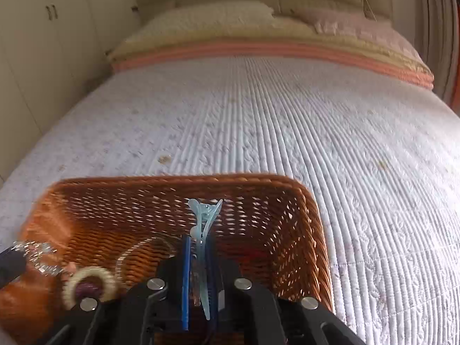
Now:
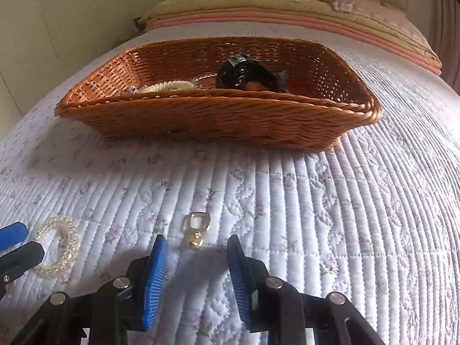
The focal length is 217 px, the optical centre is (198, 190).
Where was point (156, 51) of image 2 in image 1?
[81, 193]
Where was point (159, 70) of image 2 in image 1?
[90, 215]
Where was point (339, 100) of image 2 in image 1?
hidden
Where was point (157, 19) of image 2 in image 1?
[123, 60]
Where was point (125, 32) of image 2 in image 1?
[96, 67]
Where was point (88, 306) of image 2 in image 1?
on the gripper
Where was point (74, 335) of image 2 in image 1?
on the gripper
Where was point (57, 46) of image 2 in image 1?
[26, 94]
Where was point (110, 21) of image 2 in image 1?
[81, 58]
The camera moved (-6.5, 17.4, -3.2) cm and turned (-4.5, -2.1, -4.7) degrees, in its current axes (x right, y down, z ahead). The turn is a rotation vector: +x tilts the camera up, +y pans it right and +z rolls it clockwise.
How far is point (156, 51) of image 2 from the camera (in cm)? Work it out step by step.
Same point in image 1: (81, 193)
Lens distortion: too large to triangulate
Estimated depth ≈ 26.0 cm
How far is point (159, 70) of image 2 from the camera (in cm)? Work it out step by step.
Same point in image 1: (90, 215)
Lens distortion: too large to triangulate
Estimated depth ≈ 27.7 cm
